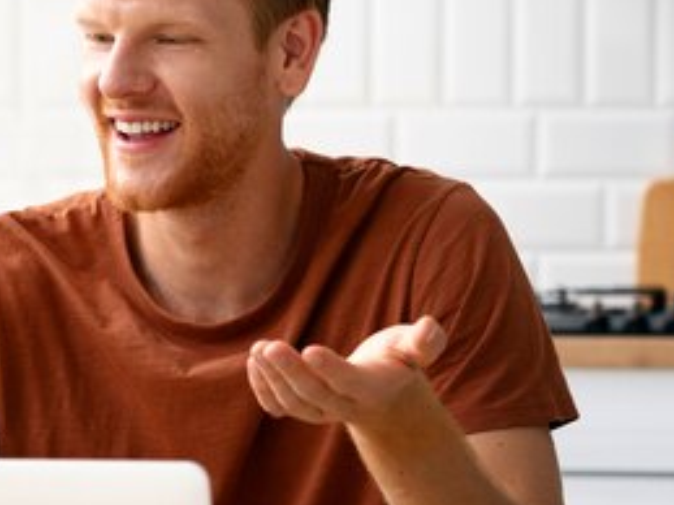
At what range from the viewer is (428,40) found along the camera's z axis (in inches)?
169

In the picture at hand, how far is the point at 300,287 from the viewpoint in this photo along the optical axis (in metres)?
2.37

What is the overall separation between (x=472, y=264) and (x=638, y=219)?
197cm

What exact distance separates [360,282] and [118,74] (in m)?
0.28

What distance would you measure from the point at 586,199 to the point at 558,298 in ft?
0.95

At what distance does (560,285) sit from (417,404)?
2407 millimetres

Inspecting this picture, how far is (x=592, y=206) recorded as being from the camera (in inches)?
169

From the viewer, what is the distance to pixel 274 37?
2408 mm

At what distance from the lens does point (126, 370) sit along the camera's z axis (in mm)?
2341

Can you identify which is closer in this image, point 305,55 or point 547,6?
point 305,55

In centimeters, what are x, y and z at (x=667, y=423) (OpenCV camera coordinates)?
(44, 23, 372)

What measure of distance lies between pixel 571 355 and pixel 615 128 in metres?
0.69

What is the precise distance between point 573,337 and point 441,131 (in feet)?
2.12

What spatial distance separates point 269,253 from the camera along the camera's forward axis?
2412 millimetres

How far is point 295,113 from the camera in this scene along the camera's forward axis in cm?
429

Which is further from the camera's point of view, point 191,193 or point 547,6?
point 547,6

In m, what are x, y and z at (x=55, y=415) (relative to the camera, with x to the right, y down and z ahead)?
(-0.24, 0.14, 2.36)

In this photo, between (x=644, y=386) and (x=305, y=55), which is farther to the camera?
(x=644, y=386)

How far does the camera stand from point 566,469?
370 centimetres

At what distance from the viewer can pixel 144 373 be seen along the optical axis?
2.33 metres

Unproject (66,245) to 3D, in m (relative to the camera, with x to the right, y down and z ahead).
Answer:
(-0.24, -0.01, 2.44)
